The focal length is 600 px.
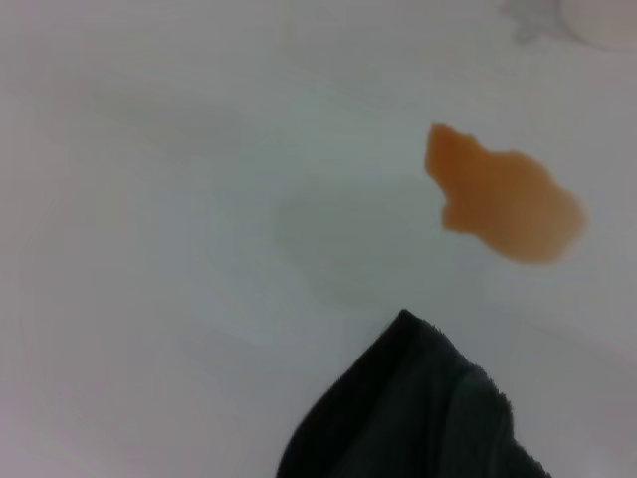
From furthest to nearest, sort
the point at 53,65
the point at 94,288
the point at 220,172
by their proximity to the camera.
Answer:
1. the point at 53,65
2. the point at 220,172
3. the point at 94,288

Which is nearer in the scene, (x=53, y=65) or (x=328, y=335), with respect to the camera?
(x=328, y=335)

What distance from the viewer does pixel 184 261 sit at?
0.246m

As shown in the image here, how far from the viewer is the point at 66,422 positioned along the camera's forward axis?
8.17 inches

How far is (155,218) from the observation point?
258mm

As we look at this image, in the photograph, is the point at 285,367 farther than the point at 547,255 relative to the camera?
No

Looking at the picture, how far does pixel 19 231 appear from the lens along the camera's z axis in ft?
0.826

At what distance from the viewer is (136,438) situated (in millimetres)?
205

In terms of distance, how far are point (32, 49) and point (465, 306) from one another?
253 millimetres

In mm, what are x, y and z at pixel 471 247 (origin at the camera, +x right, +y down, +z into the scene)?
(67, 2, 255)

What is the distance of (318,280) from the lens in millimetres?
244

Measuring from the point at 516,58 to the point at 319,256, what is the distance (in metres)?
0.169

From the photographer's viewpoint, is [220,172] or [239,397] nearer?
[239,397]

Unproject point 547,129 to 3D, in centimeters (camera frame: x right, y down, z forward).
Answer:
(11.5, -5.4, 29.8)

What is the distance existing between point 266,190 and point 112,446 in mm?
121

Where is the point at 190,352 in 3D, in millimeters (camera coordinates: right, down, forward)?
(-45, 41, 224)

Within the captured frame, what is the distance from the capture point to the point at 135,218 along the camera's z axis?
258 millimetres

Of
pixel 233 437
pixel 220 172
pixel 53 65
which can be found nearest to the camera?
pixel 233 437

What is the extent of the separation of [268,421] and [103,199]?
12.2 cm

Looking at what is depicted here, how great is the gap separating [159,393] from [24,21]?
0.232 metres

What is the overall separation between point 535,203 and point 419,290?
7.3 cm

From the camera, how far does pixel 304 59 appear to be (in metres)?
0.322

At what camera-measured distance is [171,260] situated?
0.808ft
